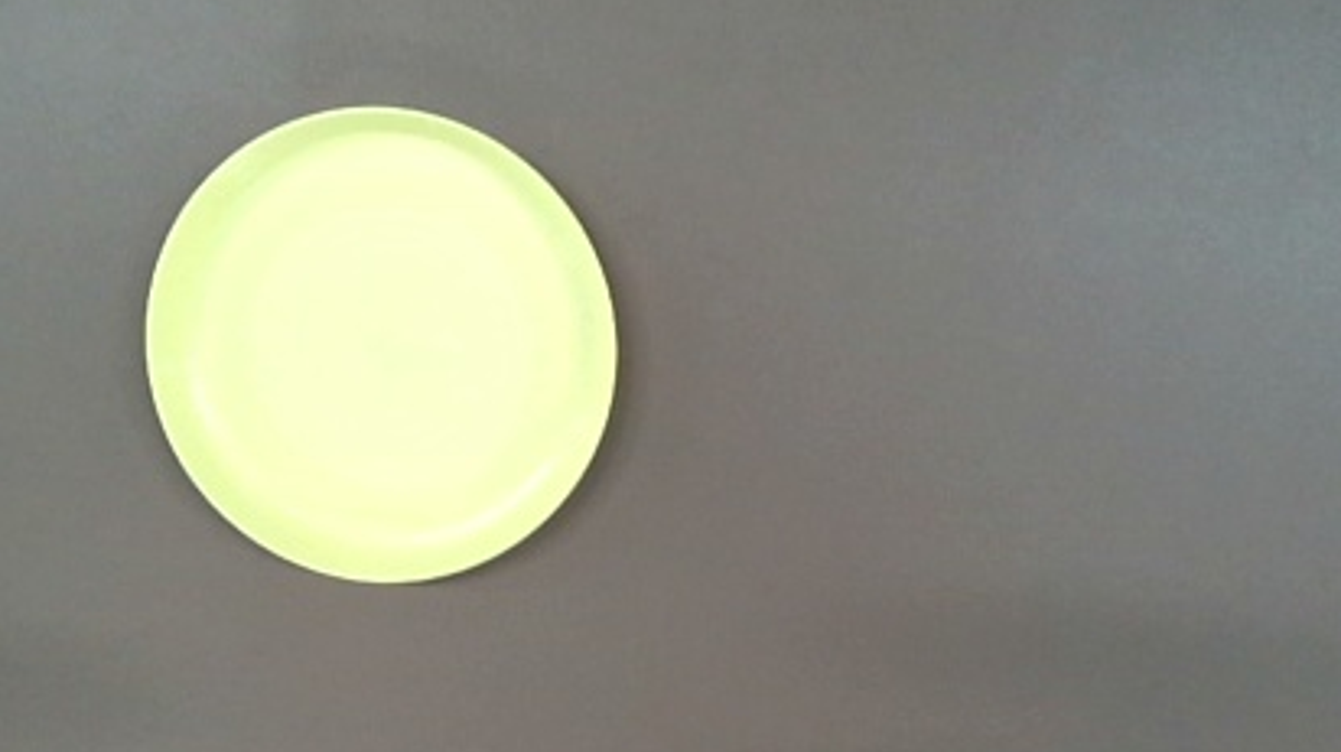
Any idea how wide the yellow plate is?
18.7 cm.

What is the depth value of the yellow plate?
50.9 cm.

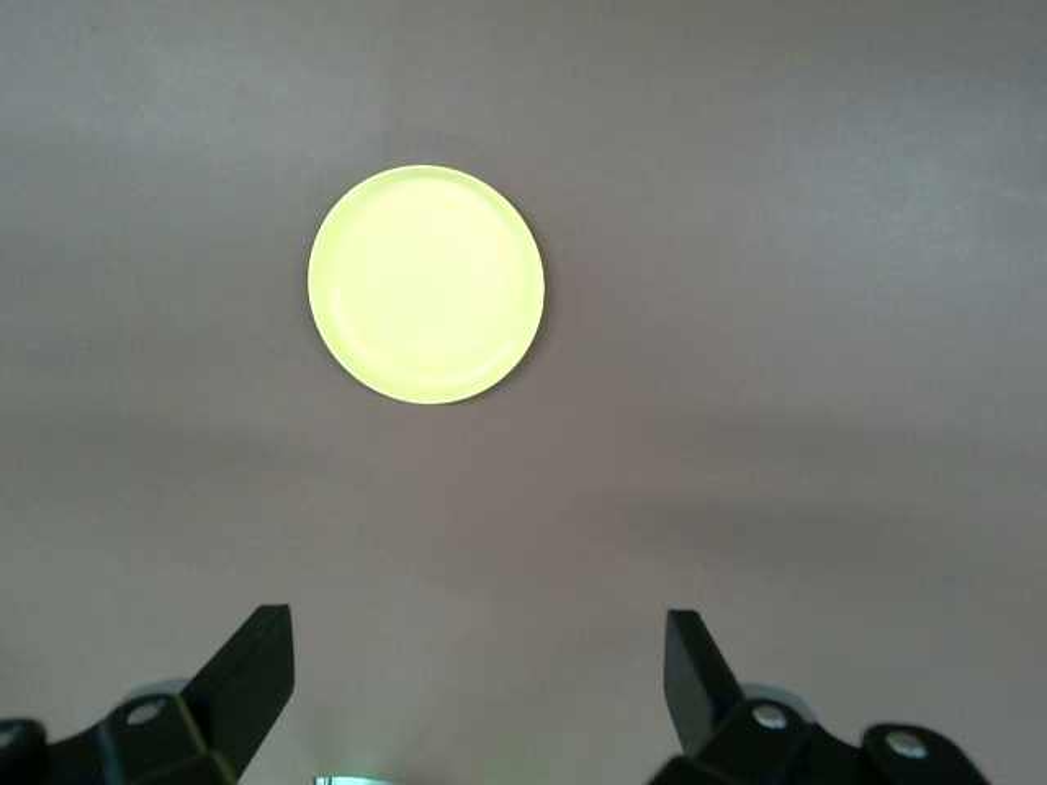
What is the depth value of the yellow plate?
51.4 cm.

